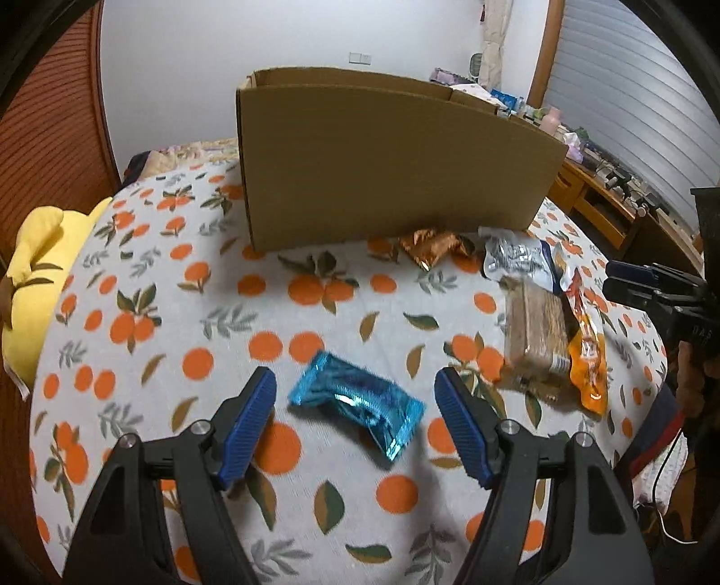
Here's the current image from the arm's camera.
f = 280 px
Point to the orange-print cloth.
(189, 315)

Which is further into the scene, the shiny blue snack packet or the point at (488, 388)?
The point at (488, 388)

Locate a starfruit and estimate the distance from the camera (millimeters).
I'd need a view that shows the starfruit, and this one doesn't.

